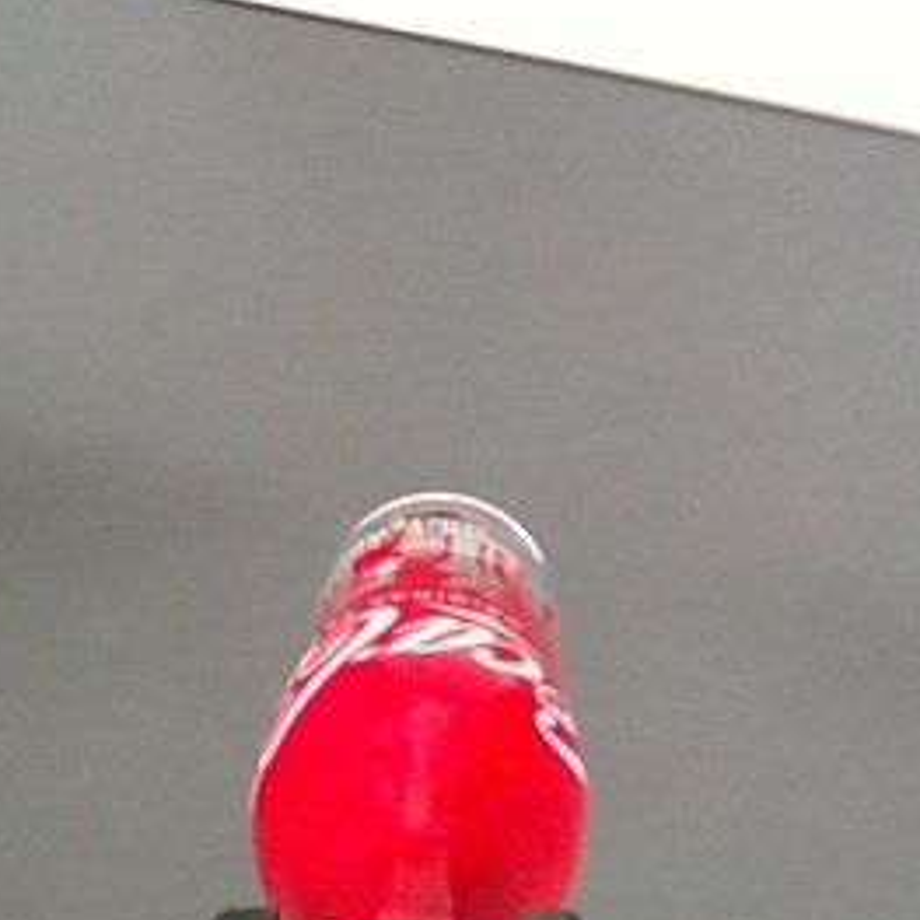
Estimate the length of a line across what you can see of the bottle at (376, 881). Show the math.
Actual span ~ 4.2 cm
Endpoints: (260, 881), (575, 881)
Apparent span = 575 - 260 = 315 px
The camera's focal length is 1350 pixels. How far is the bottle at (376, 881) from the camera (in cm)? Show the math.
Depth = focal length * actual span / apparent span = 1350 * 4.2 / 315 = 18.0 cm
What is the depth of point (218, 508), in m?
0.612
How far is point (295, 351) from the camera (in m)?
0.590
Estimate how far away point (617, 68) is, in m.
0.555
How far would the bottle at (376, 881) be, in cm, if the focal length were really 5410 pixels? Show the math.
Depth = focal length * actual span / apparent span = 5410 * 4.2 / 315 = 72.1 cm
